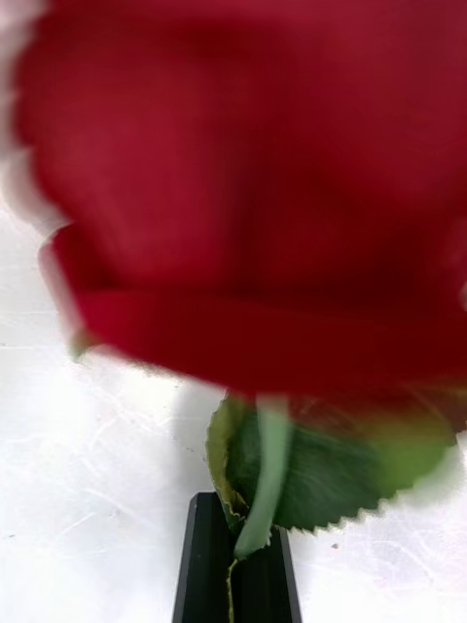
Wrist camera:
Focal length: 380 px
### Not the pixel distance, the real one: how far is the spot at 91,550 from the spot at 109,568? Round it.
About 0.01 m.

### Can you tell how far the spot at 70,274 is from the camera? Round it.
About 0.09 m.

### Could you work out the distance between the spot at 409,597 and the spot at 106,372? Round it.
About 0.12 m.

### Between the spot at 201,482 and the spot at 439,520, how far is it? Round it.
About 0.07 m.

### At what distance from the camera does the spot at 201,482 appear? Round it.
About 0.11 m.

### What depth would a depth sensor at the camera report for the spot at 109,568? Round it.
About 0.12 m.

